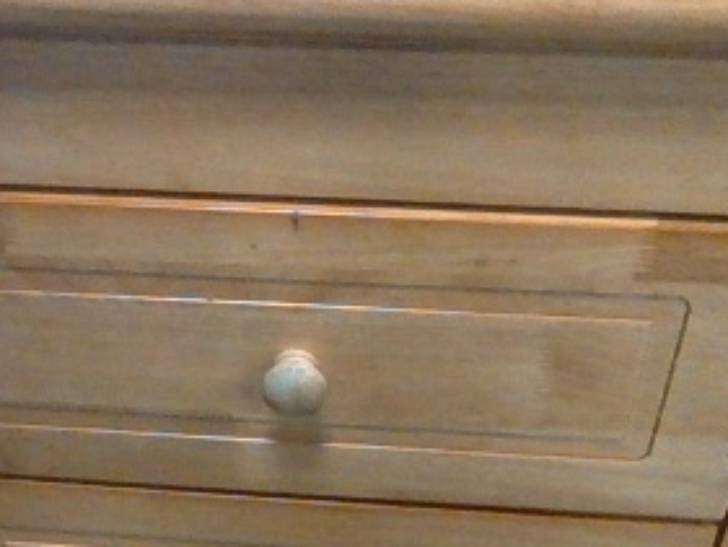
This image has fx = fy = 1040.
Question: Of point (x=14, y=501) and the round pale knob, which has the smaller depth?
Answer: The round pale knob.

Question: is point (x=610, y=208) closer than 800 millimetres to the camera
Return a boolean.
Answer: True

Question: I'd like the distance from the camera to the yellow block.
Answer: Yellow block not found.

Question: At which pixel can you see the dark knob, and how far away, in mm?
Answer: Not found.

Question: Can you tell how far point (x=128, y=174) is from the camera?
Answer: 373 millimetres.

